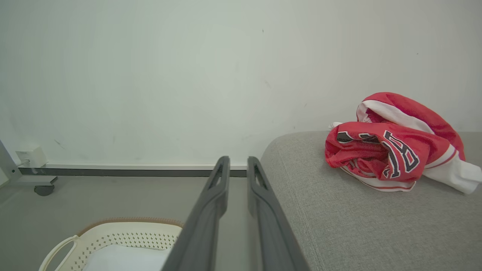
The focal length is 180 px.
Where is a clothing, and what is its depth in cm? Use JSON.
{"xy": [391, 150], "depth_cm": 23.7}
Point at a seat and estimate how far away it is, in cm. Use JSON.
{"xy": [358, 226], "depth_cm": 23.8}
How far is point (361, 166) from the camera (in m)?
0.279
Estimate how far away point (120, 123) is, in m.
0.741
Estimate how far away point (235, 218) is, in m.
0.672
